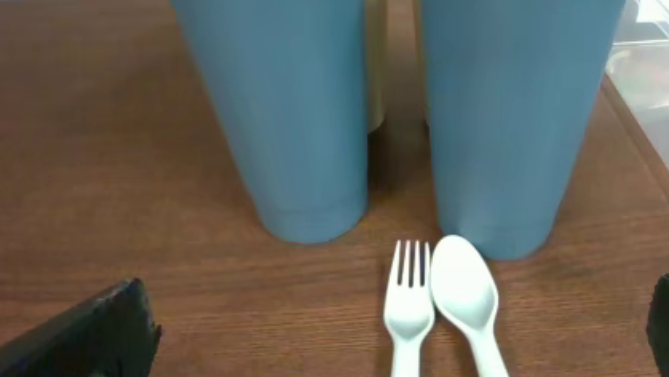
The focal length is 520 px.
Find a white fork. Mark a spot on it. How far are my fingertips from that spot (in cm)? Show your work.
Where the fingertips would meet: pixel (402, 304), depth ~ 9.5 cm
White fork: pixel (407, 297), depth ~ 26.8 cm
Forward = object depth - fingertip depth = 26.8 - 9.5 = 17.3 cm
Right of the fingertips ~ 0.1 cm
Down from the fingertips ~ 5.8 cm
Distance = sqrt(forward**2 + right**2 + down**2) = sqrt(17.3**2 + 0.1**2 + 5.8**2) = 18.2 cm
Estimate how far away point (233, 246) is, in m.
0.304
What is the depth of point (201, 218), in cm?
32.3
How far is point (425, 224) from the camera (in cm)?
31.4
